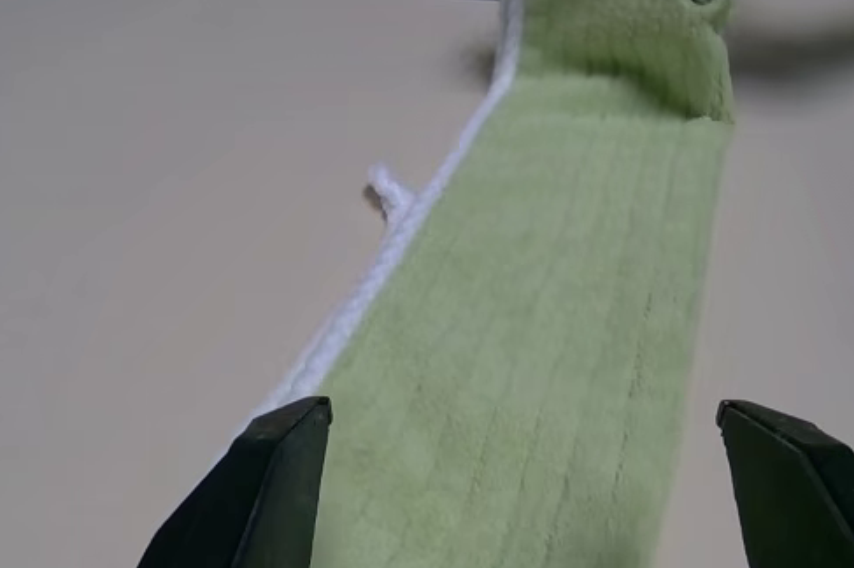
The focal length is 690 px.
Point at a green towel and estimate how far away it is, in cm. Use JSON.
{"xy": [504, 388], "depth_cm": 23.3}
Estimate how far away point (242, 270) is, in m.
0.292
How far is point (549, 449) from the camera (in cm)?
21.7
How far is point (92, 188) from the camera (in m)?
0.343
